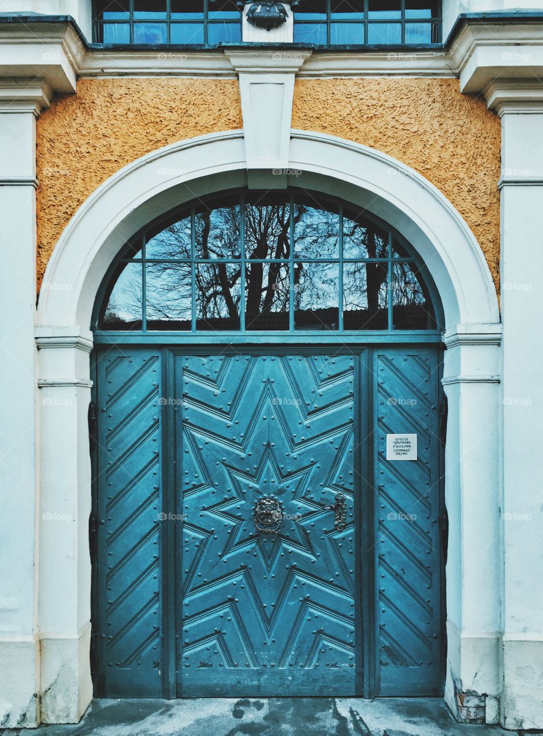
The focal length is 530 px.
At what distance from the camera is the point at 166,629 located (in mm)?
3621

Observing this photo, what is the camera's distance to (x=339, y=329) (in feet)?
12.1

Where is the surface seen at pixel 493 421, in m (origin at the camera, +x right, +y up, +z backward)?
(1.41, -0.34, -3.37)

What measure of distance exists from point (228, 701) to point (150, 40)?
4504 millimetres

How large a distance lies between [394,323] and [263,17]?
2157mm

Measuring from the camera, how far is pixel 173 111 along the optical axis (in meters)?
3.43

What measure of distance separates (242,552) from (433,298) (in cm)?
220

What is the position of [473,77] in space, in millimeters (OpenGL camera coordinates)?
(1238, 1778, -3252)

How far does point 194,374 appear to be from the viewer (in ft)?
12.1

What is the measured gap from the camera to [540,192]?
3324mm

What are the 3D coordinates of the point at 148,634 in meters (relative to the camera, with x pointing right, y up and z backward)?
(-0.84, -1.82, -3.62)

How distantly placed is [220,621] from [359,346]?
2.12 metres

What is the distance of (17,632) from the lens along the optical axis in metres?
3.24

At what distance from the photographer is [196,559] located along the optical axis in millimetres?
3658

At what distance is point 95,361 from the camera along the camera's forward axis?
3674 millimetres

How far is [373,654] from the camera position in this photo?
362cm

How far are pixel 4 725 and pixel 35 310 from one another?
2.54 meters

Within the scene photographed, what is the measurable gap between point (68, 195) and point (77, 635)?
9.09 feet
